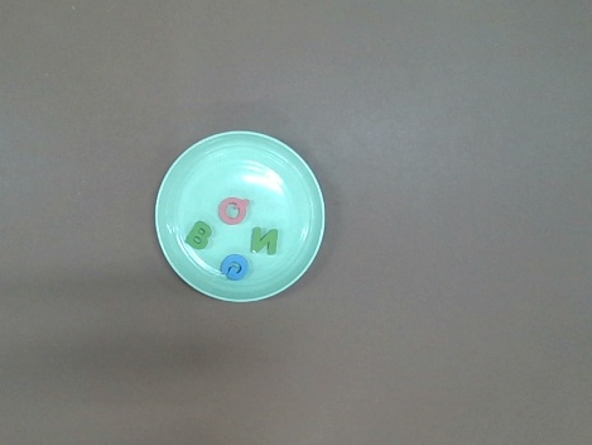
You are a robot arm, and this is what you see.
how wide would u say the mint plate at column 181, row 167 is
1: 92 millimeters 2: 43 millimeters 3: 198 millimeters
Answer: 3
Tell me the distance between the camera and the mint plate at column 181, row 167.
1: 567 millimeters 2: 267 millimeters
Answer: 1
